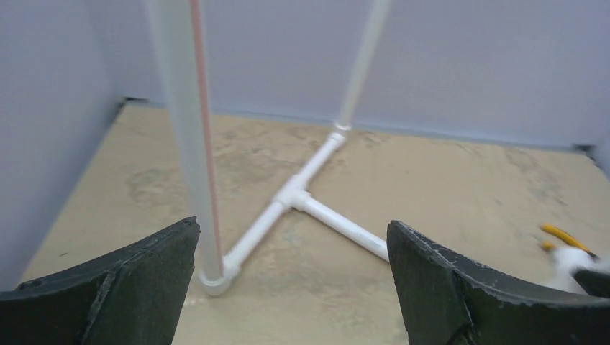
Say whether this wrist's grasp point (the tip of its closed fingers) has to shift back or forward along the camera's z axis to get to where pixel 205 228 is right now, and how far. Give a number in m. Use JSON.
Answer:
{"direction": "forward", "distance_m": 0.134}

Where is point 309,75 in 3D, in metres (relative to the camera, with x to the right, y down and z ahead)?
(0.000, -0.202, 0.627)

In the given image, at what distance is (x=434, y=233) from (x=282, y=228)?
26.6 centimetres

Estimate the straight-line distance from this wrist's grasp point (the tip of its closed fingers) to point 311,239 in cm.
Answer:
35.5

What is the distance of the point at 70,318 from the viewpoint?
67 millimetres

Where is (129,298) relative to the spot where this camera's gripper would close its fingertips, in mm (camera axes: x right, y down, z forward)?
(-45, 12, -59)

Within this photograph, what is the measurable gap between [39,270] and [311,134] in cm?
48.8

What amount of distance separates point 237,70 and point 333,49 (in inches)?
7.62

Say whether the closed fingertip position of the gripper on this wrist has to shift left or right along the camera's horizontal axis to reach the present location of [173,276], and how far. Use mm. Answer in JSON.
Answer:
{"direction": "left", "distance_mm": 45}

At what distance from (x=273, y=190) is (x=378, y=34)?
11.96 inches

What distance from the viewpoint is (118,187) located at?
0.499 m

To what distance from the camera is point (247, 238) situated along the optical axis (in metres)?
0.447

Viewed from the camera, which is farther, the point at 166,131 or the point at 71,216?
the point at 166,131

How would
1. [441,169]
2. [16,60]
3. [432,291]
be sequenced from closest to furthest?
[432,291], [16,60], [441,169]

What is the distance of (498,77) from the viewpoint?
64.7 centimetres

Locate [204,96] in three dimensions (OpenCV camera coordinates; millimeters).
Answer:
(-60, -45, 176)

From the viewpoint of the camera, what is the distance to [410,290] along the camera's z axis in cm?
11.6

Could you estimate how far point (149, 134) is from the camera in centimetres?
58.4

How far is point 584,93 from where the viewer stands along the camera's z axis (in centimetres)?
68.5

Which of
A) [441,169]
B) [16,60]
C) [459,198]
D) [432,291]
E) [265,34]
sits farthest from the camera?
[441,169]

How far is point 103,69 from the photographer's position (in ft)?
1.911

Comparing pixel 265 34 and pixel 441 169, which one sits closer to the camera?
pixel 265 34

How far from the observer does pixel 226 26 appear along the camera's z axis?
1.800 ft

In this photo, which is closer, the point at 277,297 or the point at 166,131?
the point at 277,297

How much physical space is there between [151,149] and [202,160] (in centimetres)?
41.0

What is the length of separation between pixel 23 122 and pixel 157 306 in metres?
0.462

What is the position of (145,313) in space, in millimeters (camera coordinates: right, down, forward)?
(-53, 44, 98)
